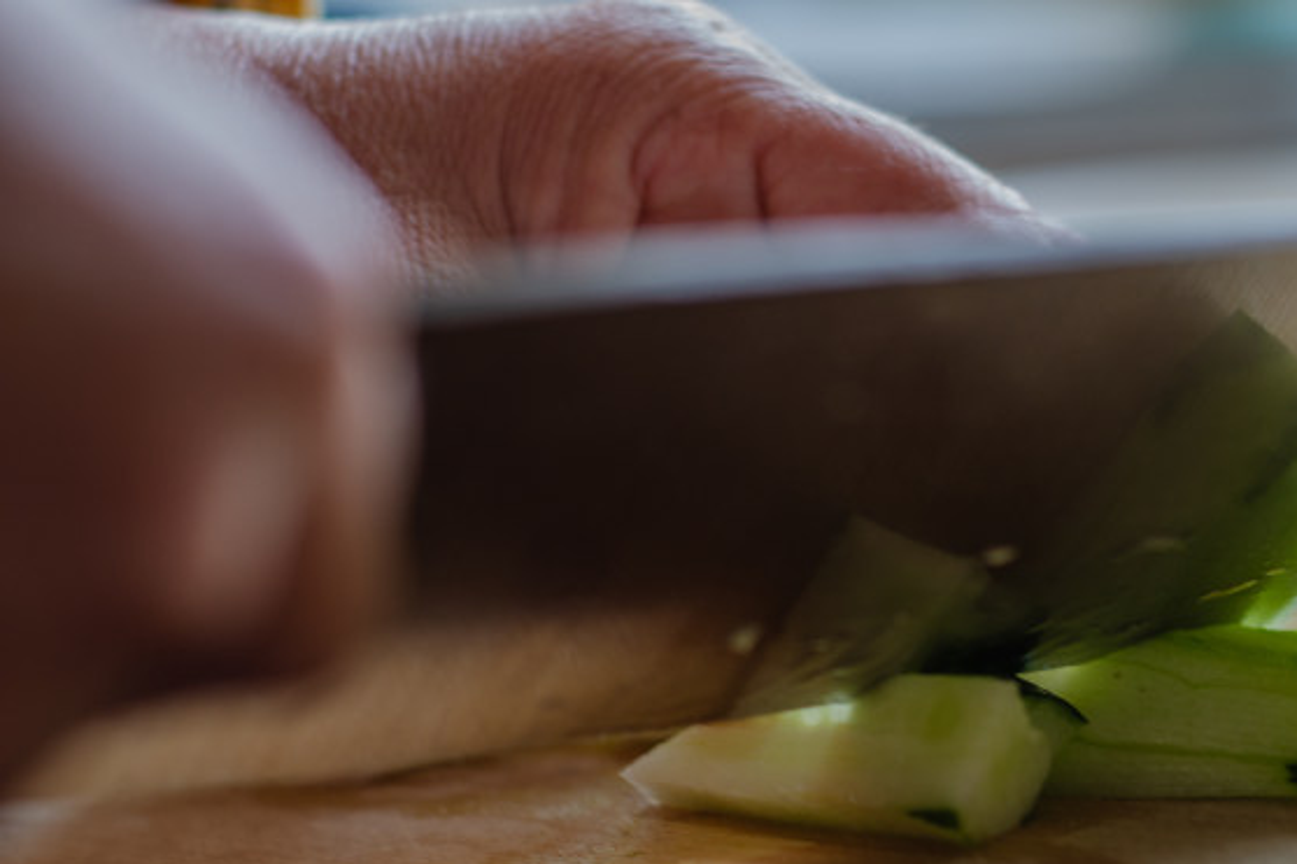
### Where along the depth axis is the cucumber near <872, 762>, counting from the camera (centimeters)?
27.1 centimetres

